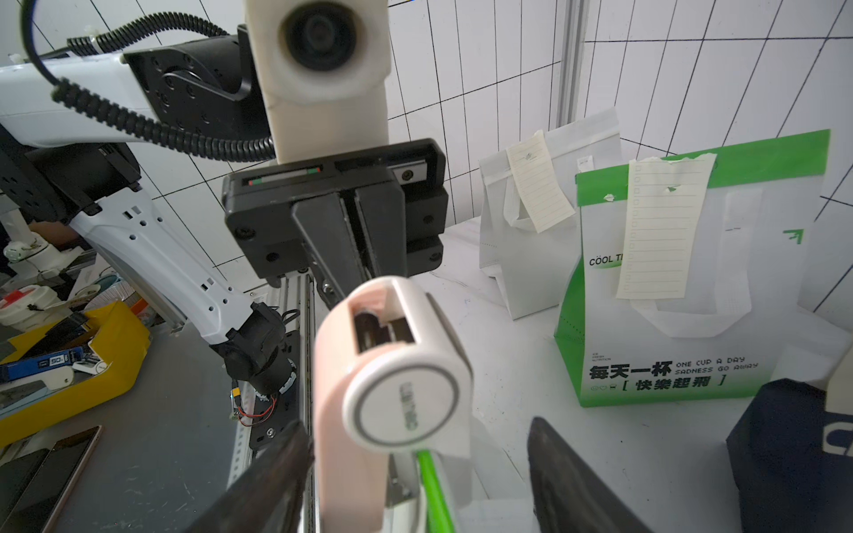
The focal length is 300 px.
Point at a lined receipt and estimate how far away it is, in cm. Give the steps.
Location: (667, 185)
Endpoints: (626, 222), (695, 228)
Apparent size = √((695 - 626)² + (228 - 222)²) = 69 px
True size ≈ 6.7 cm
Distance = focal length × true size / apparent size = 300 × 6.7 / 69 = 29.1 cm
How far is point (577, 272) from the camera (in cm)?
33.4
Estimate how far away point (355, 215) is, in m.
0.128
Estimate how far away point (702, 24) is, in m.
0.447
